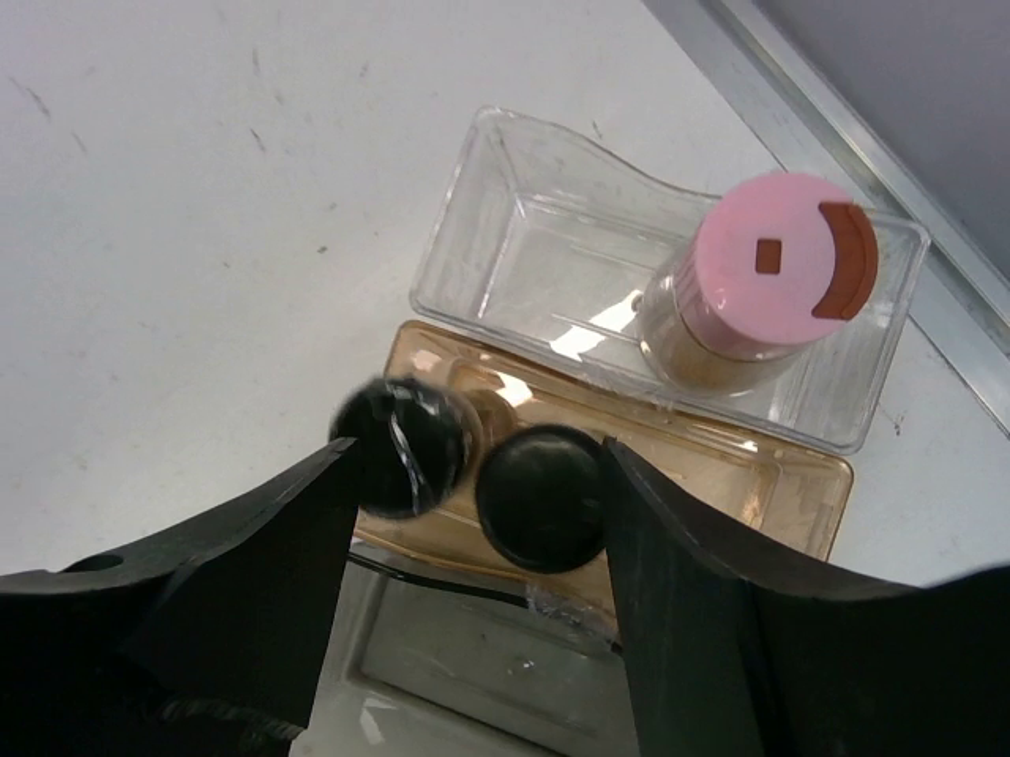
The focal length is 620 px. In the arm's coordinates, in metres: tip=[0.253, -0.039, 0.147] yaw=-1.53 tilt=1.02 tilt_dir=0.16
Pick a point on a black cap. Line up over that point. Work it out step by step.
Black cap: at (538, 480)
Where the gripper would land: (486, 456)
Offset right in the picture ≈ 0.013 m
Offset up in the picture ≈ -0.006 m
Picture right, in the arm's axes = (cos(yaw), sin(yaw)) = (cos(-1.53), sin(-1.53)) = (0.041, -0.999)
Picture up, in the arm's axes = (-sin(yaw), cos(yaw)) = (0.999, 0.041)
Move = offset right × picture right + offset up × picture up = 0.013 × (0.041, -0.999) + (-0.006) × (0.999, 0.041) = (-0.005, -0.013) m
New position = tip + move = (0.253, -0.039) + (-0.005, -0.013) = (0.248, -0.052) m
Length of the move = √((-0.005)² + (-0.013)²) = 0.014 m
Already lined up (within 0.02 m)? 0.014 < 0.02, so yes
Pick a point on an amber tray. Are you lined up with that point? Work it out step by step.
Amber tray: at (780, 488)
Where the gripper would land: (486, 456)
Offset right in the picture ≈ 0.097 m
Offset up in the picture ≈ -0.011 m
Picture right, in the arm's axes = (cos(yaw), sin(yaw)) = (cos(-1.53), sin(-1.53)) = (0.041, -0.999)
Picture up, in the arm's axes = (-sin(yaw), cos(yaw)) = (0.999, 0.041)
Move = offset right × picture right + offset up × picture up = 0.097 × (0.041, -0.999) + (-0.011) × (0.999, 0.041) = (-0.007, -0.097) m
New position = tip + move = (0.253, -0.039) + (-0.007, -0.097) = (0.246, -0.136) m
Length of the move = √((-0.007)² + (-0.097)²) = 0.097 m
Lined up (within 0.02 m)? 0.097 ≥ 0.02, so no
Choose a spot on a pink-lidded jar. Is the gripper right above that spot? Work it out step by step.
Pink-lidded jar: at (777, 272)
Where the gripper would land: (486, 456)
Offset right in the picture ≈ 0.074 m
Offset up in the picture ≈ 0.049 m
Picture right, in the arm's axes = (cos(yaw), sin(yaw)) = (cos(-1.53), sin(-1.53)) = (0.041, -0.999)
Picture up, in the arm's axes = (-sin(yaw), cos(yaw)) = (0.999, 0.041)
Move = offset right × picture right + offset up × picture up = 0.074 × (0.041, -0.999) + 0.049 × (0.999, 0.041) = (0.052, -0.072) m
New position = tip + move = (0.253, -0.039) + (0.052, -0.072) = (0.305, -0.111) m
Length of the move = √(0.052² + (-0.072)²) = 0.089 m
Lined up (within 0.02 m)? 0.089 ≥ 0.02, so no
